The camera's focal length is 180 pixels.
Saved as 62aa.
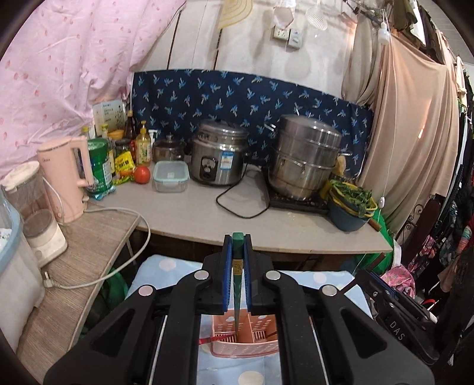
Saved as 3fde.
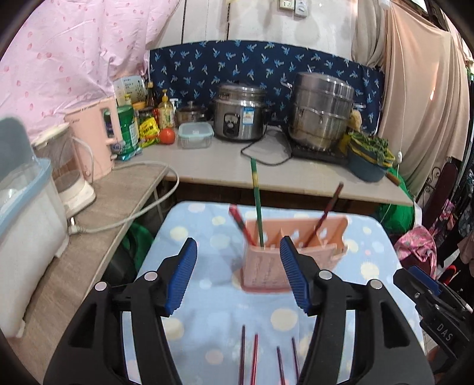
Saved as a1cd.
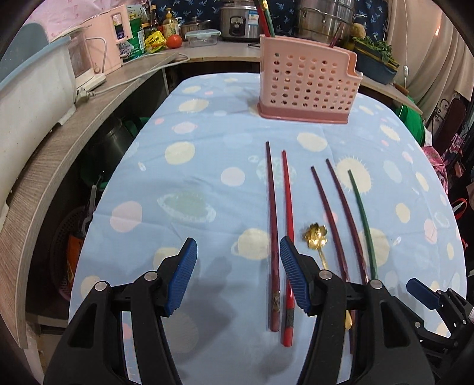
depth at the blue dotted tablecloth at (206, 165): 0.235 m
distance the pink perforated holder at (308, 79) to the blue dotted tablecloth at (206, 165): 0.208 m
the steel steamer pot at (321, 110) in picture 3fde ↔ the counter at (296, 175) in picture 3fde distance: 0.282 m
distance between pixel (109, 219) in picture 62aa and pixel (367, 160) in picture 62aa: 1.268 m
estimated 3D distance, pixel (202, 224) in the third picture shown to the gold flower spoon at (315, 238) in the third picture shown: 0.119 m
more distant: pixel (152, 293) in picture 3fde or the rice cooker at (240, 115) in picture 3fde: the rice cooker at (240, 115) in picture 3fde
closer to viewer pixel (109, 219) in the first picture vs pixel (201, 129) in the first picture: pixel (109, 219) in the first picture
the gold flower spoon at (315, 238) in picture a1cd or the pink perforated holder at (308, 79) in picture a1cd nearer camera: the gold flower spoon
